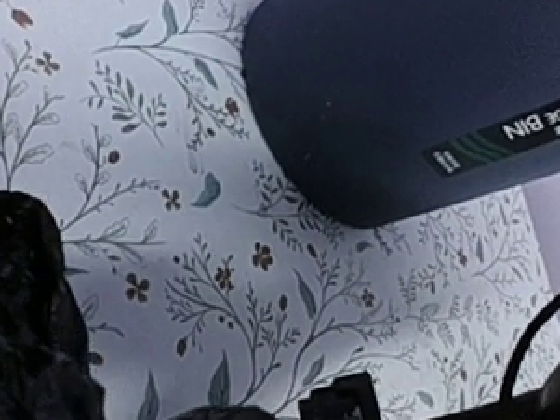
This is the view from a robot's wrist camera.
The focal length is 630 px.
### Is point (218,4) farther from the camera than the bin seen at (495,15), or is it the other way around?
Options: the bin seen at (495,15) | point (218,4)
point (218,4)

